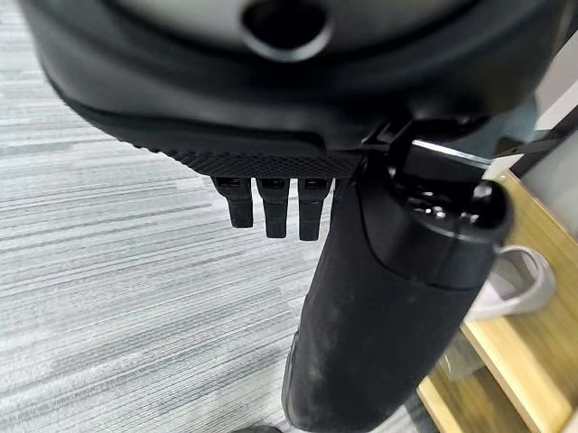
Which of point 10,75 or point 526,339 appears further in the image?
point 10,75

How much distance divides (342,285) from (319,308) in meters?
0.012

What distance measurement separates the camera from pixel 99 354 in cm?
48.1

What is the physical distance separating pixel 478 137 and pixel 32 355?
2.217 ft

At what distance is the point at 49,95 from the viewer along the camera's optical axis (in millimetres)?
780

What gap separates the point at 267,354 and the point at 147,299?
0.265 metres

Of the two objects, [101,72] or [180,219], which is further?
[180,219]

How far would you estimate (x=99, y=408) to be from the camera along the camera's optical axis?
1.453 feet

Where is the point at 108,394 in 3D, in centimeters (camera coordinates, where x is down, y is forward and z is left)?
(28.0, 45.5, 32.3)

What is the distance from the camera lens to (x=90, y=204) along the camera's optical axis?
63.3 centimetres

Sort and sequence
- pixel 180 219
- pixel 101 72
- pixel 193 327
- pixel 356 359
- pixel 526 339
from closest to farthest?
pixel 101 72, pixel 356 359, pixel 526 339, pixel 193 327, pixel 180 219

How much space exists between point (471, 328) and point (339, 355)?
0.406 m

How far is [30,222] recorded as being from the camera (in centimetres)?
57.6

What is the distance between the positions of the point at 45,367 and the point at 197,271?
0.285m

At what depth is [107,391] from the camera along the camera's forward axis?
45.7 cm

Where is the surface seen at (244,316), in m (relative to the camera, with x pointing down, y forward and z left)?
(0.189, 0.581, 0.123)

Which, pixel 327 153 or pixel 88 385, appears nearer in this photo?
pixel 327 153

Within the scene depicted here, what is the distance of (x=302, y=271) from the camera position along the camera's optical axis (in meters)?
0.673

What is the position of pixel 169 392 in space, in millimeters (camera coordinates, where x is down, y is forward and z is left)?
(289, 477, 232)

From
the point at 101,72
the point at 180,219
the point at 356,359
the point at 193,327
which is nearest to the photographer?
the point at 101,72

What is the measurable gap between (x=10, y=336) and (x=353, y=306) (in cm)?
67.0

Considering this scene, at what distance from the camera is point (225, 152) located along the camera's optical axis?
6.6 cm

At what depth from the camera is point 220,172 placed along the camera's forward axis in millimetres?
89
